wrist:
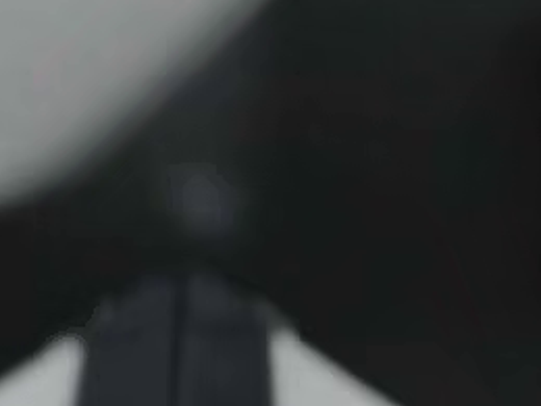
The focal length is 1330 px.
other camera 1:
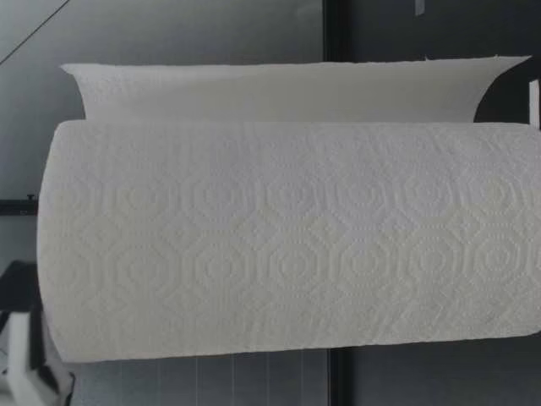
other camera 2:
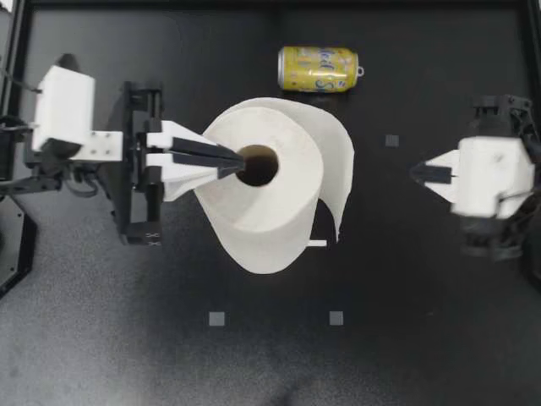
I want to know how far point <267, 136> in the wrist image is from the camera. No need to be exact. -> 17 in
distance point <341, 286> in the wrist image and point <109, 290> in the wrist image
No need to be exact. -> 3 in
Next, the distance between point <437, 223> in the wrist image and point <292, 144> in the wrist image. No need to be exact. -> 2 in
